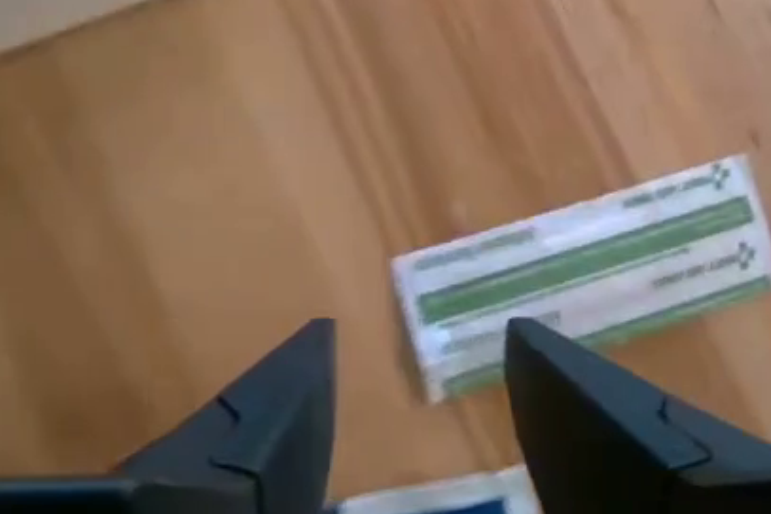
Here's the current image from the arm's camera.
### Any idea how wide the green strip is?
3.3 cm

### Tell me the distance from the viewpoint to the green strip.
14.4 cm

